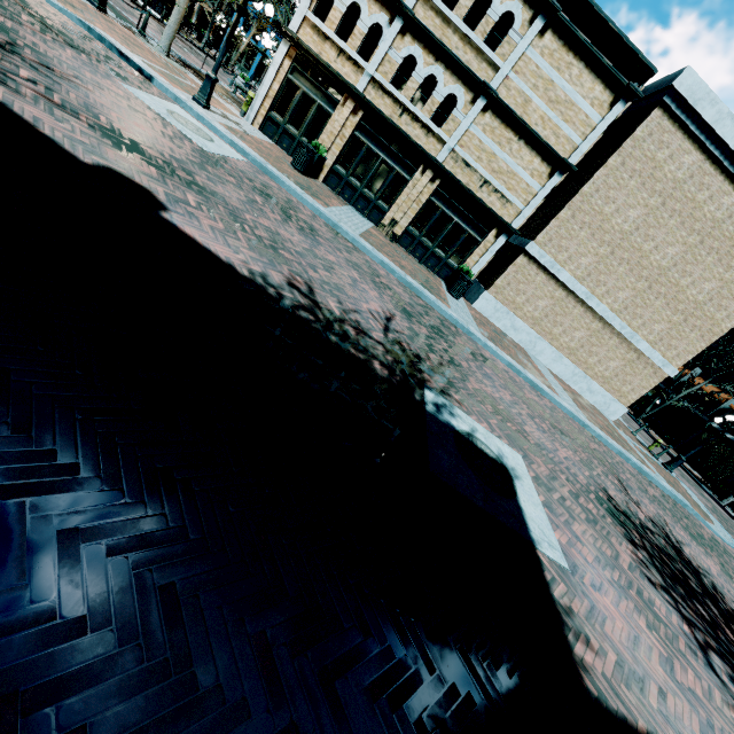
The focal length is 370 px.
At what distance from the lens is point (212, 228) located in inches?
194

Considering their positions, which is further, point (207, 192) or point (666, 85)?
point (666, 85)

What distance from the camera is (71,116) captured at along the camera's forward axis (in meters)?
4.74

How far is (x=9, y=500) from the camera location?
4.98 feet

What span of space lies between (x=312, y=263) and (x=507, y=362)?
7337mm

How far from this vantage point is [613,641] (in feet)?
11.8

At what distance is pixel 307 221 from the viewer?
882 centimetres

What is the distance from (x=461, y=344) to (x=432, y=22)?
11.9 metres

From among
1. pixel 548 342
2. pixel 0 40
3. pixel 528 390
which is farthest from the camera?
pixel 548 342

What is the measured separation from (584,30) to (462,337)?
38.6ft

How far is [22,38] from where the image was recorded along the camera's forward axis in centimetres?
575

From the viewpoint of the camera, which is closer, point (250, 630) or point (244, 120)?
point (250, 630)

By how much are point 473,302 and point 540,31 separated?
9.55 m

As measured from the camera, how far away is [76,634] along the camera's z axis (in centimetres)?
135

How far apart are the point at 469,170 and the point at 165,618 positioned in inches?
645

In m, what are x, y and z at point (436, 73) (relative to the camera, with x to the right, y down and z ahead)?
(2.52, -10.65, 13.34)

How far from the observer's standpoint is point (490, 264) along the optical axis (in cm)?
1848

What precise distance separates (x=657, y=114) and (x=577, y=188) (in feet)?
10.4

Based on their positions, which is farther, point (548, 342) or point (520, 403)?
point (548, 342)

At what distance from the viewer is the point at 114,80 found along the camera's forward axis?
727cm

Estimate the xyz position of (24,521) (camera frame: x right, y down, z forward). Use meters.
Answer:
(-1.40, 0.63, 1.50)

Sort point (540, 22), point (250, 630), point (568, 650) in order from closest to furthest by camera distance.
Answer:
point (250, 630) → point (568, 650) → point (540, 22)

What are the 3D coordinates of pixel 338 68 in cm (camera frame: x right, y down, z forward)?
(-104, -1108, 1361)
